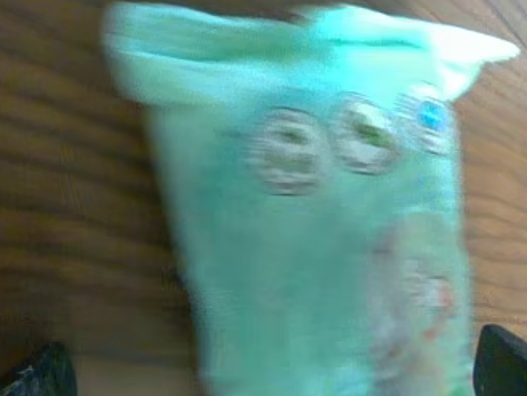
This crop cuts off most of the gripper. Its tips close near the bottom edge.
Q: Am I, at my fingertips, closer than 120 mm to the pale green packet?
A: yes
